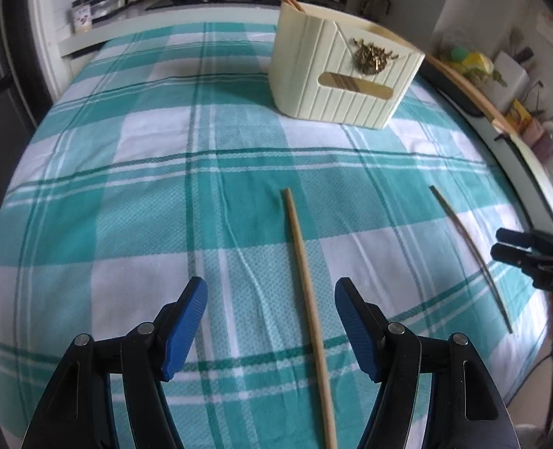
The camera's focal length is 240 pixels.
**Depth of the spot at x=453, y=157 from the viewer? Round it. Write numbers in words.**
thirty centimetres

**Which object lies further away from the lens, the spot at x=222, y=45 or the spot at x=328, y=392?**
the spot at x=222, y=45

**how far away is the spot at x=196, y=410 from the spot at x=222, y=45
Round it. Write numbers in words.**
fifty-three centimetres

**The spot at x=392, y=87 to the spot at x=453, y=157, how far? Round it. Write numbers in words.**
nineteen centimetres

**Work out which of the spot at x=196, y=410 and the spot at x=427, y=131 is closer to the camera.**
the spot at x=196, y=410

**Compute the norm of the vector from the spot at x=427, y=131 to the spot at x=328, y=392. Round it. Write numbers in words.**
forty centimetres

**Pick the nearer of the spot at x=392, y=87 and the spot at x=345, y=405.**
the spot at x=345, y=405

